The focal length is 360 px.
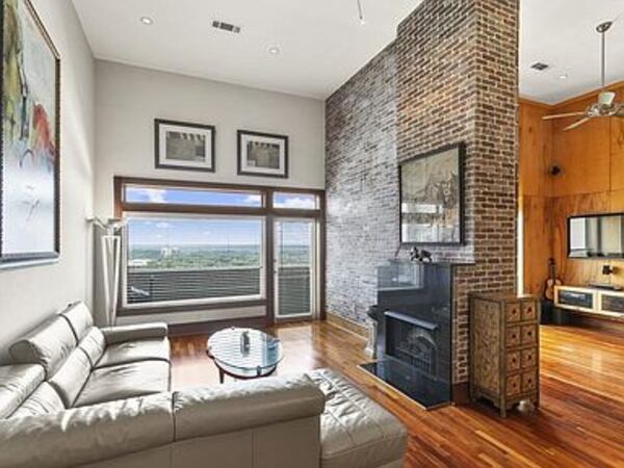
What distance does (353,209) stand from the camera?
18.6 feet

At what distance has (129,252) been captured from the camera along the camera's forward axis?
5375mm

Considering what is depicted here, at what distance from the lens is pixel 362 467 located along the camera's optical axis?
5.61 feet

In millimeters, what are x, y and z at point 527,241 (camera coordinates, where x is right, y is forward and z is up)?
(3917, 6535, -142)

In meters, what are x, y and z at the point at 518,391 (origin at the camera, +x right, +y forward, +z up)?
(1.70, 2.97, -1.30)

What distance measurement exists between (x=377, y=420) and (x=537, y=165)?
21.3 feet

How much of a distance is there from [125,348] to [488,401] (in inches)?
127

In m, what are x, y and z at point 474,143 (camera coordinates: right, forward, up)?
(1.48, 3.26, 0.82)

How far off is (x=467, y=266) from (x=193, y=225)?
164 inches

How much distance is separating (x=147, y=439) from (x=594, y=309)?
6.74 m

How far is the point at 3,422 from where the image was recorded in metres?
1.26

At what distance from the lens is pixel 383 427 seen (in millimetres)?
1788

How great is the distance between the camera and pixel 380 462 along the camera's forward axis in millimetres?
1757

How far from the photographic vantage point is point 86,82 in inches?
179

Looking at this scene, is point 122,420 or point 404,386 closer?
point 122,420

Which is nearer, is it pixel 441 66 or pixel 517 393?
pixel 517 393

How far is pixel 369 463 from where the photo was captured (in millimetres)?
1723

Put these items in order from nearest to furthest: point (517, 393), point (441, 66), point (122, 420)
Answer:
1. point (122, 420)
2. point (517, 393)
3. point (441, 66)

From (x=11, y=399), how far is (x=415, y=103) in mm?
4204

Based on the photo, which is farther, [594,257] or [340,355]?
[594,257]

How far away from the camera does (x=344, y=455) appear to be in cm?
165

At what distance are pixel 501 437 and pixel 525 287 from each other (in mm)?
4688

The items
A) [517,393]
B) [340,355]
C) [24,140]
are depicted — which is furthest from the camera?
[340,355]
